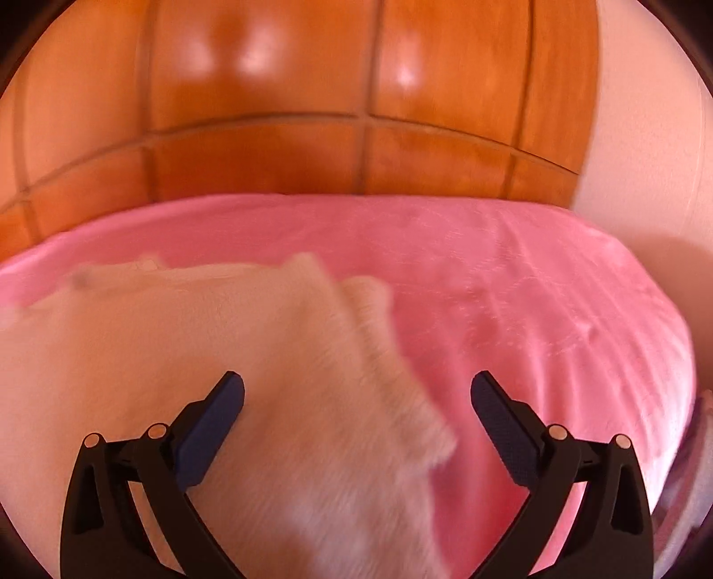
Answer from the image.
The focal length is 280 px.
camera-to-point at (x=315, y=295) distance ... 17.4 cm
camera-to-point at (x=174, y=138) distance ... 33.6 cm
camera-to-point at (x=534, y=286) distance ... 26.6 cm
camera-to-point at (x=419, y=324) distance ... 20.3 cm
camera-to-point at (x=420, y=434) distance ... 11.0 cm
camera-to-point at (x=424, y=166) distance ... 50.7 cm
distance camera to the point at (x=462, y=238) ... 34.1 cm
